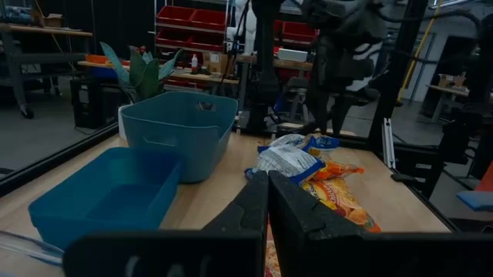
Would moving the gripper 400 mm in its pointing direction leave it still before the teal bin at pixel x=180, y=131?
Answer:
no
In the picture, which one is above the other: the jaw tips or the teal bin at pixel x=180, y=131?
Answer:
the teal bin at pixel x=180, y=131
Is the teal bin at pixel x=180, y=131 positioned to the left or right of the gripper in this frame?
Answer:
left
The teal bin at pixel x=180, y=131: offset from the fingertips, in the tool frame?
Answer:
left 124 mm, down 72 mm, forward 299 mm
